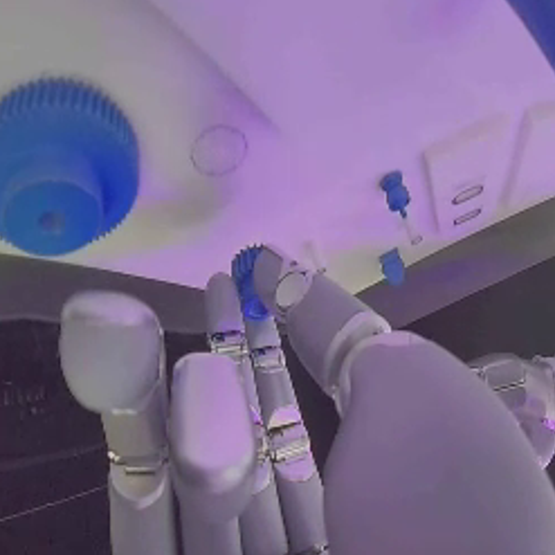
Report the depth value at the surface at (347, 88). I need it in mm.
101mm.

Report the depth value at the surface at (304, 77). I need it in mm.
93mm.

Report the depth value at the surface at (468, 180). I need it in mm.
173mm.

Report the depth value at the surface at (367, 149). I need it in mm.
145mm.

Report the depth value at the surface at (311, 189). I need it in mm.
164mm.

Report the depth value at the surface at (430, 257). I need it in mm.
306mm.

